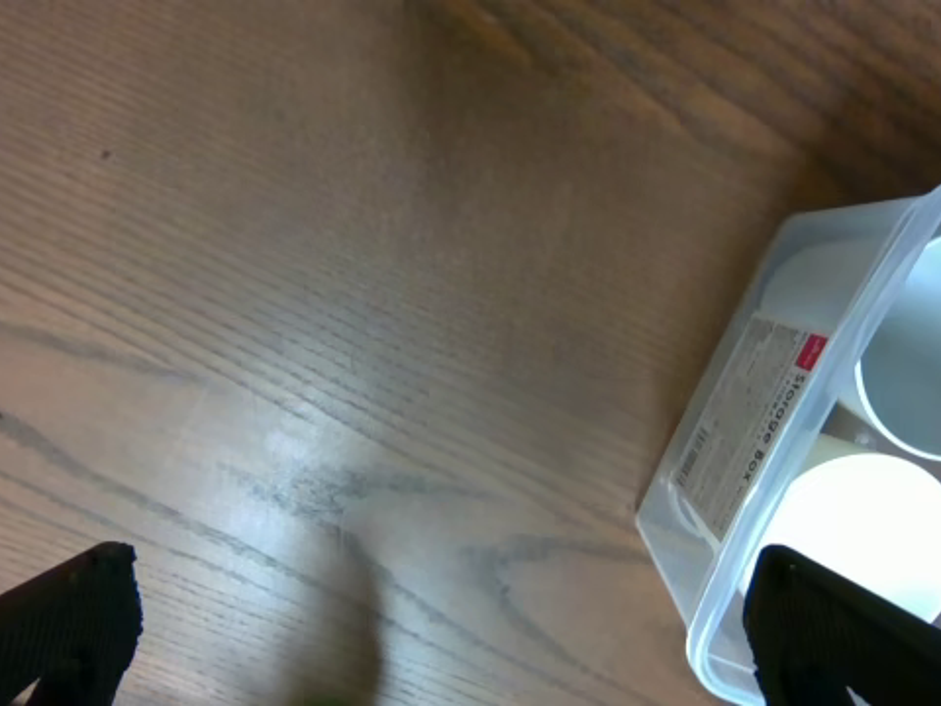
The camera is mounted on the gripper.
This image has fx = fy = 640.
camera range to the container at (x=783, y=373)	22 centimeters.
the container at (x=783, y=373) offset left or right	12 centimeters right.
